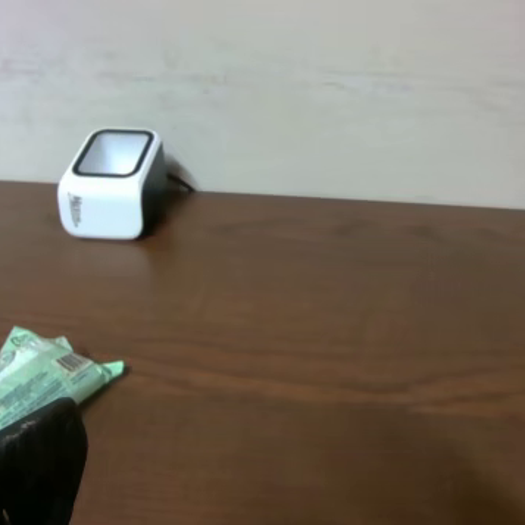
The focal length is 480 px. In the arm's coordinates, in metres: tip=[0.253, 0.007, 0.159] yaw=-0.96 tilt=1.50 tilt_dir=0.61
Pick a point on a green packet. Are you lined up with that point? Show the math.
Green packet: pixel (41, 374)
Where the gripper would land if lowered vertically: below the image
Error right in the image ≈ -0.168 m
Error up in the image ≈ 0.157 m
Image right, in the arm's axes = (cos(yaw), sin(yaw)) = (cos(-0.96), sin(-0.96)) = (0.574, -0.819)
Image up, in the arm's axes = (-sin(yaw), cos(yaw)) = (0.819, 0.574)
Move = error right * image right + error up * image up = -0.168 * (0.574, -0.819) + 0.157 * (0.819, 0.574) = (0.032, 0.228) m
New position = tip + move = (0.253, 0.007) + (0.032, 0.228) = (0.285, 0.235) m
Distance to move = sqrt(0.032^2 + 0.228^2) = 0.230 m
Lined up (within 0.02 m)? 0.230 >= 0.02, so no
